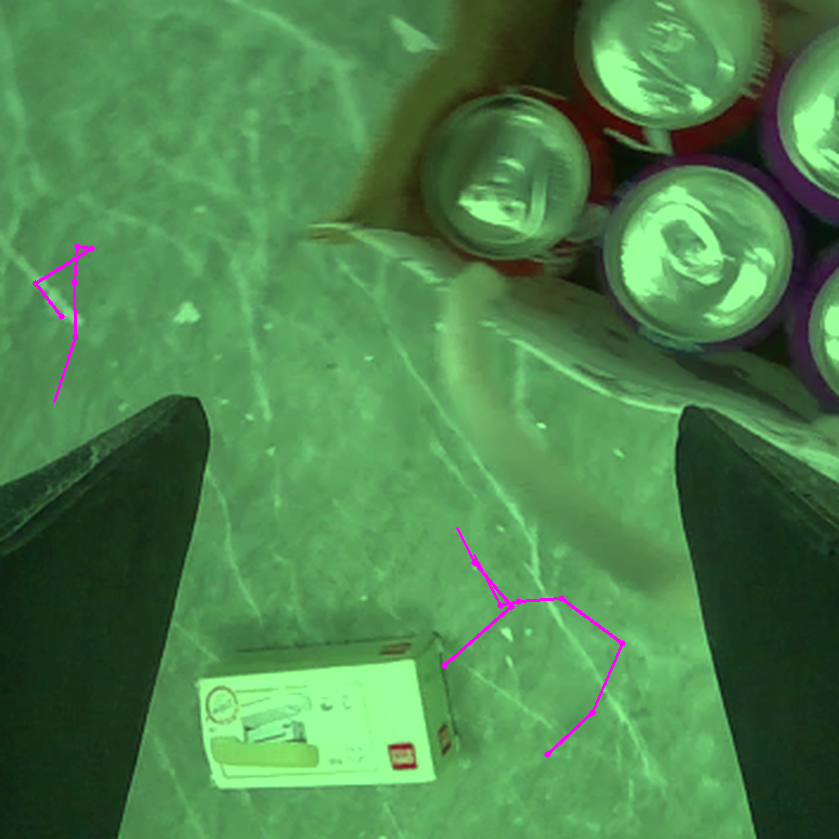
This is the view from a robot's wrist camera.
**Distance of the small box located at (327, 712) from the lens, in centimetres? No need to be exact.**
42 cm

